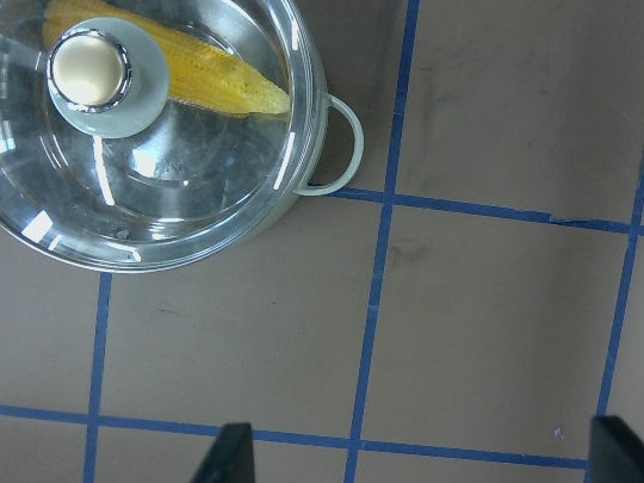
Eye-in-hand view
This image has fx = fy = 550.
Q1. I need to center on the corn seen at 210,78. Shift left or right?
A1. left

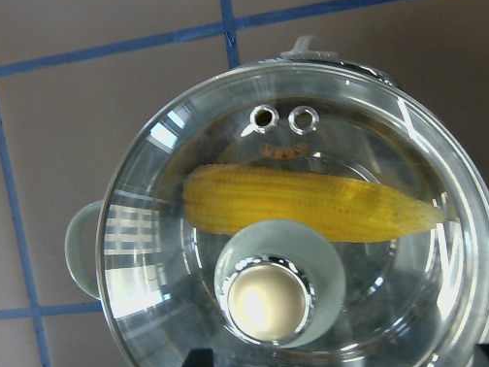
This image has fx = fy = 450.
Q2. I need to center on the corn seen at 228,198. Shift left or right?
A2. left

